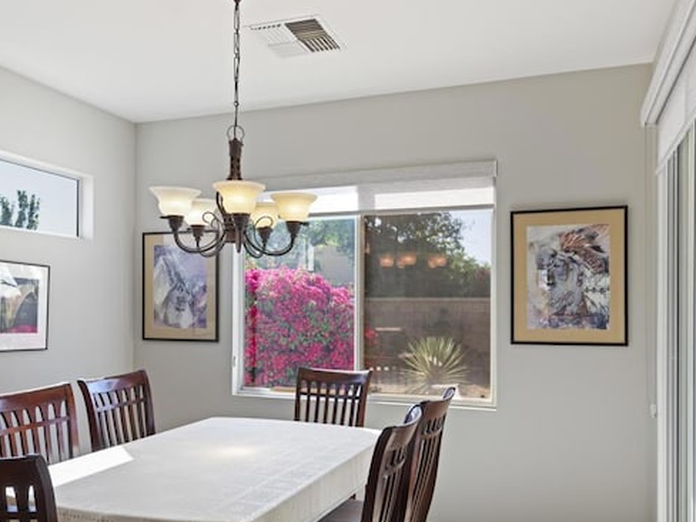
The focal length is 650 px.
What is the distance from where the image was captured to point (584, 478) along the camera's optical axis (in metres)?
3.52

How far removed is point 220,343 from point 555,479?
2.27 metres

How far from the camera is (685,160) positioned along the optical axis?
2.65 m

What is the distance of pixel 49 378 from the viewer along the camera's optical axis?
12.8ft

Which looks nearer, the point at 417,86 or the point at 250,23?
the point at 250,23

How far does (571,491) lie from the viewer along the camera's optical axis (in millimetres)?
3539

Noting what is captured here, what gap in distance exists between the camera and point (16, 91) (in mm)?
3717

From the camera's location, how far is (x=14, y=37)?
3.21 meters

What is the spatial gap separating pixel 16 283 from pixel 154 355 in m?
1.17

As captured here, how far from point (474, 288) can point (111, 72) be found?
2.43 meters

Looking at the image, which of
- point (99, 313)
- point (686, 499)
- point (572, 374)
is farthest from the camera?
point (99, 313)

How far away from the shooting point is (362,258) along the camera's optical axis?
4154 millimetres

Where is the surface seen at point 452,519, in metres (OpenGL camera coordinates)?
(0.61, -1.51, -3.76)

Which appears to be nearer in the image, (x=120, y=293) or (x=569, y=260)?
(x=569, y=260)

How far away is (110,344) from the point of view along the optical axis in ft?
14.6

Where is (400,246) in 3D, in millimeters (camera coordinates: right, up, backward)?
(327, 93, -4090)

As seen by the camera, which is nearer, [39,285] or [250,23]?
[250,23]

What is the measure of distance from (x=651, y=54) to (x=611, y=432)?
2.00 meters

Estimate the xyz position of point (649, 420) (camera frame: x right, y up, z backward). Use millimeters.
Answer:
(1585, -836, -3404)

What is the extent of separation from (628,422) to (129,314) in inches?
130

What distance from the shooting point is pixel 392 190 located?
4.06 m

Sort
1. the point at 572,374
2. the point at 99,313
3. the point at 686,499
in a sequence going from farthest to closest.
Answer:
the point at 99,313 → the point at 572,374 → the point at 686,499

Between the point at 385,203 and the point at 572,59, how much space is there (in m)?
1.33
